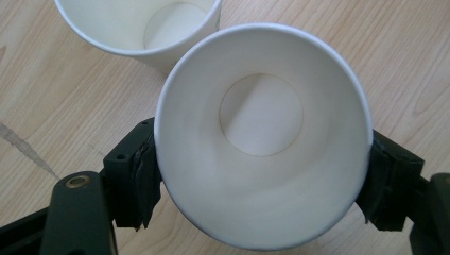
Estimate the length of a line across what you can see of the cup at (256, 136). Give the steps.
Actual size ≈ 7.4 cm
Opposite edges: (155, 136), (371, 136)
Size in the image = 371 − 155 = 216 px
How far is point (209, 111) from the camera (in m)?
0.118
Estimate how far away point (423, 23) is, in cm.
16.1
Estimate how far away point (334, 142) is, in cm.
9.2
